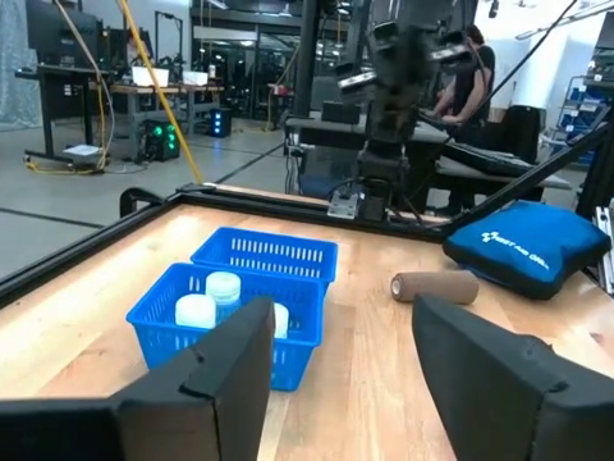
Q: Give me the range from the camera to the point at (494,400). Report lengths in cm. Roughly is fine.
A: 7 centimeters
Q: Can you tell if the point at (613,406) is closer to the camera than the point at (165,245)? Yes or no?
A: Yes
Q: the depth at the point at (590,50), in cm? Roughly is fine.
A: 438 centimeters
